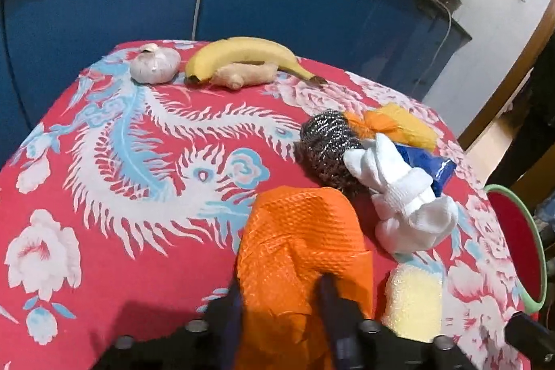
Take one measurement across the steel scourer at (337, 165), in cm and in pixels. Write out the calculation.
Real size ≈ 6.5 cm
Edge pixels: (310, 118), (355, 195)
Size in the image = sqrt((355 - 310)^2 + (195 - 118)^2) = 89 px
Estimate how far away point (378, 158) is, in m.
0.143
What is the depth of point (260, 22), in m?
0.415
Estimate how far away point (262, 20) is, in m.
0.412
